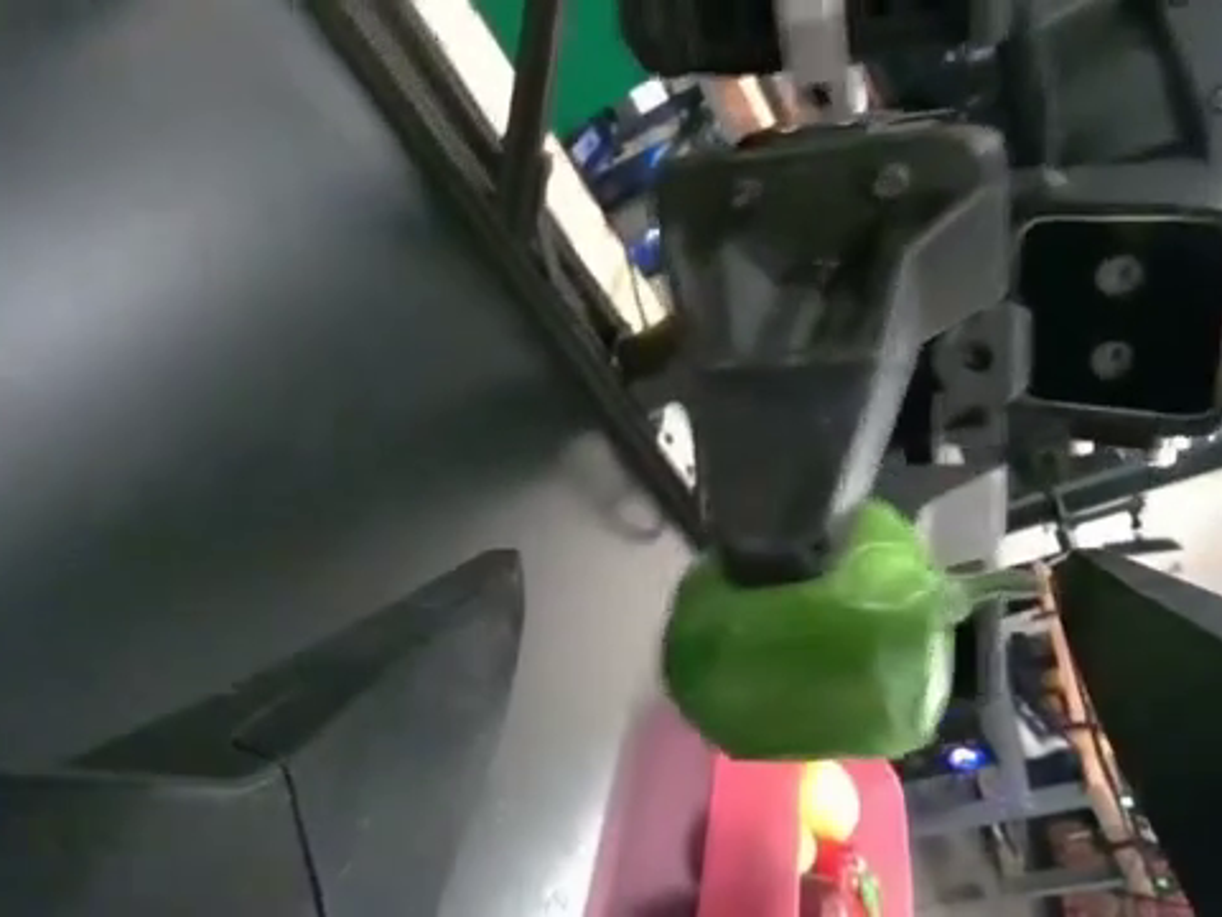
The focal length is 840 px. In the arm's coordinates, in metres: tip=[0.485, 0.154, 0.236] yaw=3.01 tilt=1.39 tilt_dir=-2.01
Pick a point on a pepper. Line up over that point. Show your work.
Pepper: at (815, 648)
Spot straight below the gripper: (816, 594)
Gap right in the image ≈ -0.009 m
Gap up in the image ≈ -0.015 m
Image right, in the arm's axes = (cos(yaw), sin(yaw)) = (cos(3.01), sin(3.01)) = (-0.991, 0.131)
Image up, in the arm's axes = (-sin(yaw), cos(yaw)) = (-0.131, -0.991)
Move = gap right × image right + gap up × image up = -0.009 × (-0.991, 0.131) + (-0.015) × (-0.131, -0.991) = (0.011, 0.014) m
New position = tip + move = (0.485, 0.154) + (0.011, 0.014) = (0.496, 0.168) m
Length of the move = √(0.011² + 0.014²) = 0.018 m
Lined up already (within 0.02 m)? 0.018 < 0.02, so yes
